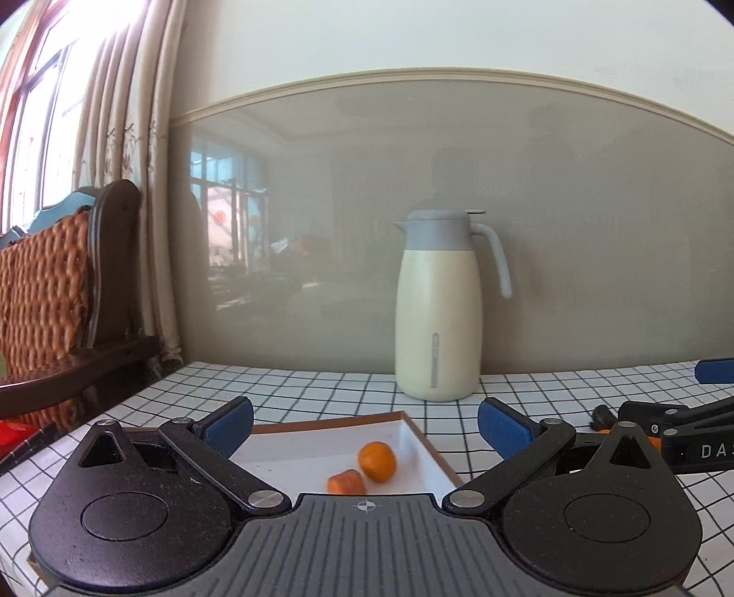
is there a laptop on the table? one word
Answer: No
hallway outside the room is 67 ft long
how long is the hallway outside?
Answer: The hallway is 67 ft long.
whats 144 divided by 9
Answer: It's 16
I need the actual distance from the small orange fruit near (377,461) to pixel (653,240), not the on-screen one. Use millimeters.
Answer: About 663 mm.
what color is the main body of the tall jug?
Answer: Pale cream
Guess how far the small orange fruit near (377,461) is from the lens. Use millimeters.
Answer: About 297 mm.
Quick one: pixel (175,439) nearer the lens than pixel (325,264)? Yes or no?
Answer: Yes.
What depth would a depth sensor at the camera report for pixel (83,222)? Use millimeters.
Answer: About 507 mm.
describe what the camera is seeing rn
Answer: A table with a grid-patterned cover holds a tall pitcher with a handle and a shallow tray containing a round fruit and another small piece. Dark gripper jaws with blue pads fill the foreground. A tufted chair and curtains by a bright window are on the left.
